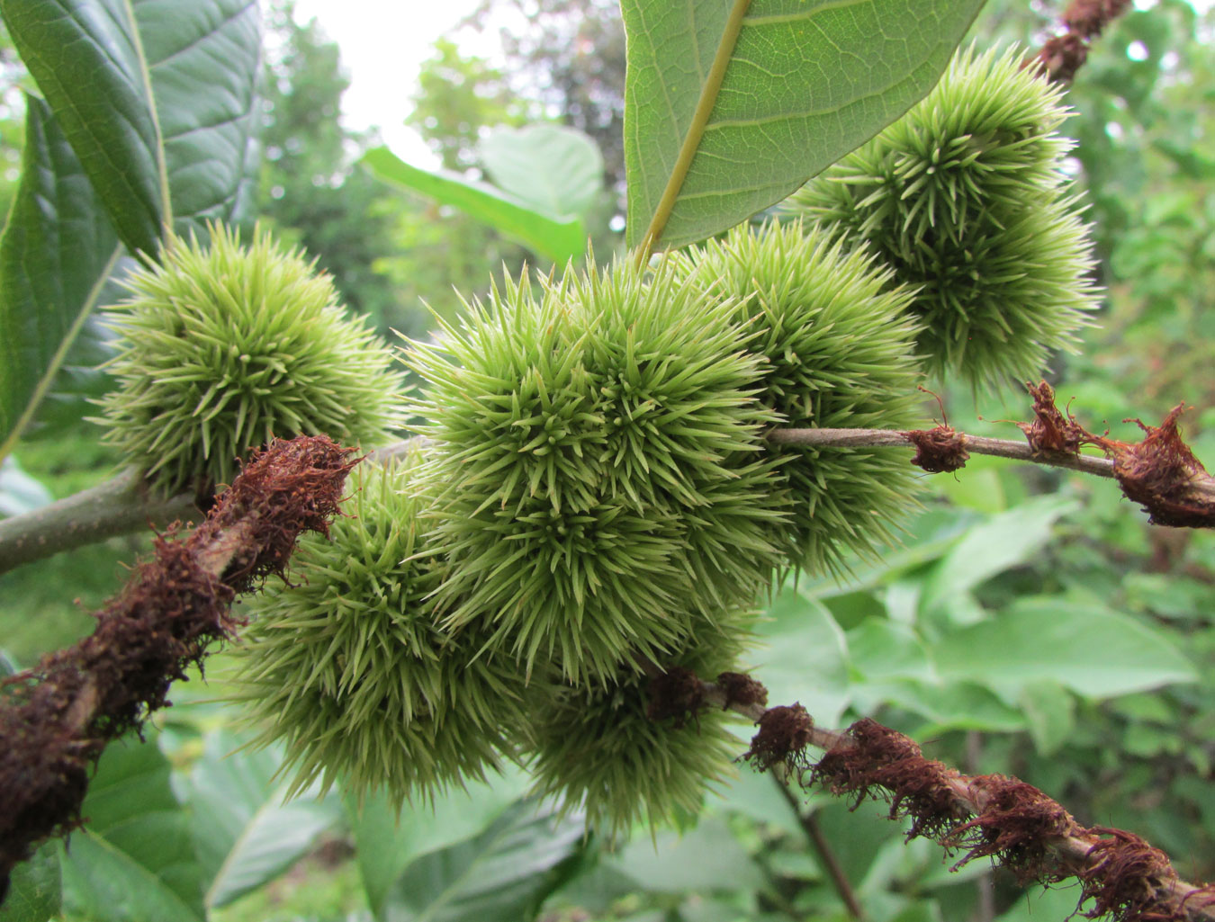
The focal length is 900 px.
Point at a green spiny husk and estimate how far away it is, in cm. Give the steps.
Location: (596, 467)
Endpoints: (589, 277), (603, 678)
Size in pixels = √((603 - 589)² + (678 - 277)²) = 401 px
True size ≈ 6.6 cm
Depth = focal length × true size / size in pixels = 900 × 6.6 / 401 = 14.8 cm
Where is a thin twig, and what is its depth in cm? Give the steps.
Location: (965, 440)
Endpoints: (768, 433), (1212, 491)
Size in pixels = √((1212 - 768)² + (491 - 433)²) = 448 px
True size ≈ 6.2 cm
Depth = focal length × true size / size in pixels = 900 × 6.2 / 448 = 12.5 cm
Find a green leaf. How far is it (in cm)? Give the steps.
Location: (1061, 651)
Endpoints: (934, 648), (1192, 666)
Size in pixels = √((1192 - 934)² + (666 - 648)²) = 259 px
True size ≈ 8.5 cm
Depth = focal length × true size / size in pixels = 900 × 8.5 / 259 = 29.5 cm
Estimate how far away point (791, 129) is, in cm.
15.2
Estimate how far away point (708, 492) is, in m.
0.15
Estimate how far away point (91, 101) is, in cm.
20.2
